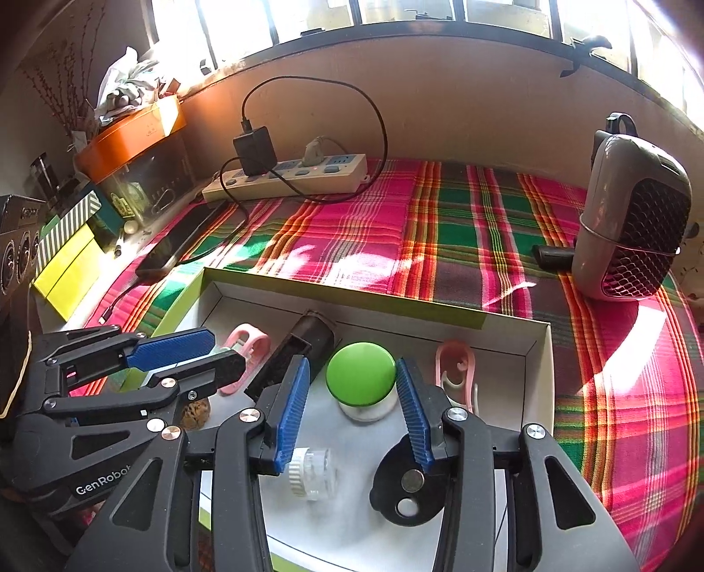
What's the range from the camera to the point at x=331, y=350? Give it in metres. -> 0.161m
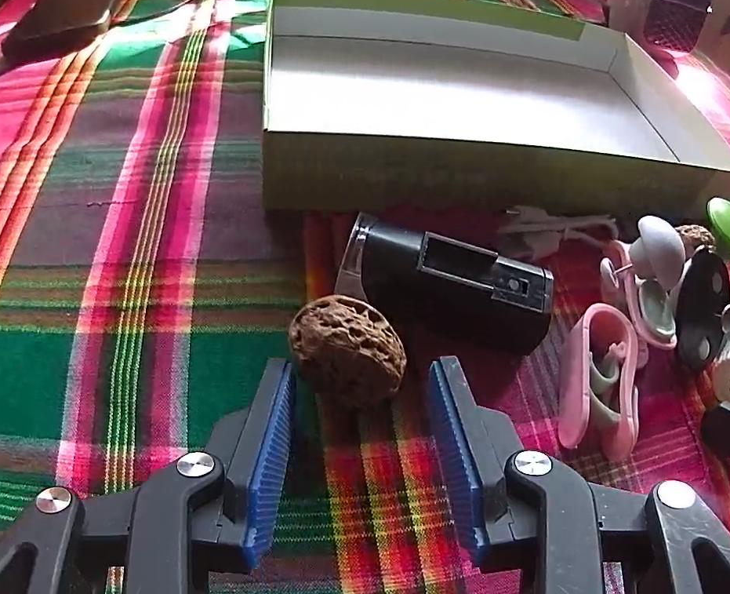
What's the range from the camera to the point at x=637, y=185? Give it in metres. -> 0.179m
